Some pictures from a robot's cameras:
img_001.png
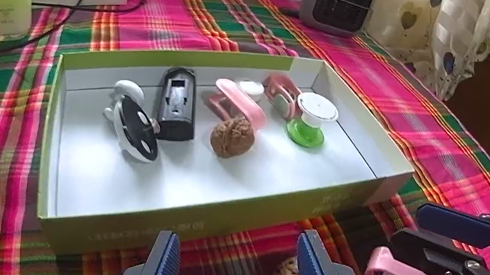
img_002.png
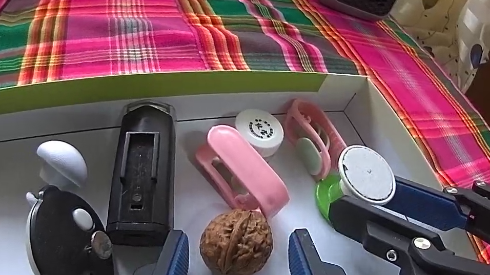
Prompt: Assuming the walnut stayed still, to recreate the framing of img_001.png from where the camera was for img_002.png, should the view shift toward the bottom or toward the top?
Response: toward the bottom

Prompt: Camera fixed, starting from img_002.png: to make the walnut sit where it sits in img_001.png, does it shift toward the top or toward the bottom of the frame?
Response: toward the top

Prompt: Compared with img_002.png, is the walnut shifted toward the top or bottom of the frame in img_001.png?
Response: top

